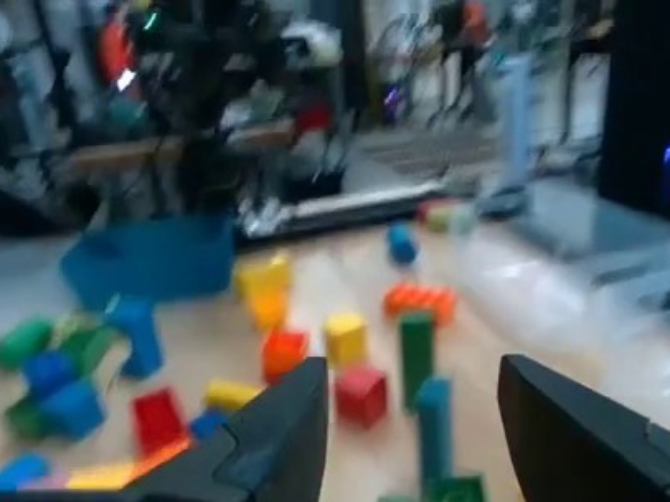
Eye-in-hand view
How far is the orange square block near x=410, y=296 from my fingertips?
Approx. 0.415 metres.
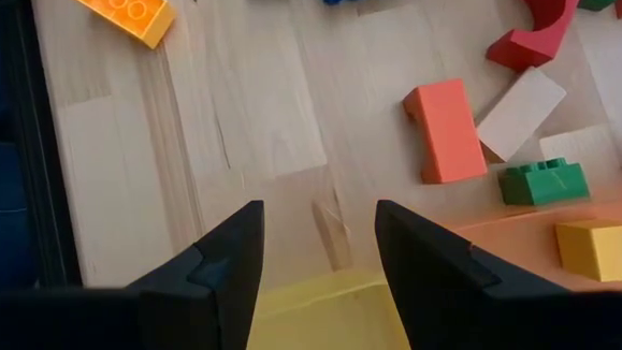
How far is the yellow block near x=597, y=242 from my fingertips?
Approx. 0.187 metres.
